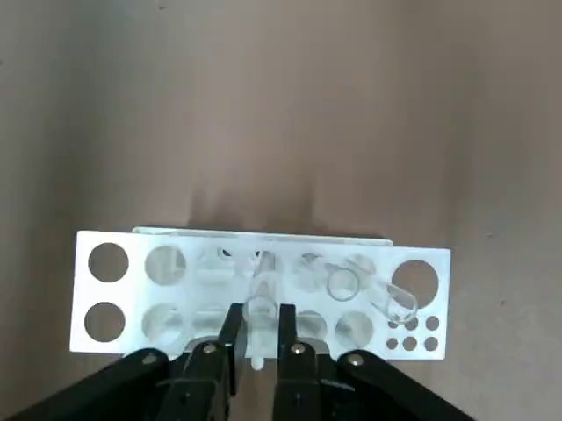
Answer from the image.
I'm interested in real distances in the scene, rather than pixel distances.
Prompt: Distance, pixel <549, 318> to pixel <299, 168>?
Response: Somewhere around 10.5 in.

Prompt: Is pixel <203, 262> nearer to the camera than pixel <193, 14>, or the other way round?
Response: Pixel <203, 262> is the nearer one.

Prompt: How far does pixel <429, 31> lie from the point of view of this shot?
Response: It's roughly 12.0 in from the lens.

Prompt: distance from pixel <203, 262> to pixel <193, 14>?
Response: Roughly 8.6 in.

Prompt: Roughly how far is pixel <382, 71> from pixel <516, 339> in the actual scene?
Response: Straight line: 10.7 in.

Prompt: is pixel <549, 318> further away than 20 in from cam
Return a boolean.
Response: False

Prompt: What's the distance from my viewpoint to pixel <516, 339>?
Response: It's about 12.1 in away.

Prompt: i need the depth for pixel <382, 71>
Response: It's about 11.9 in away.

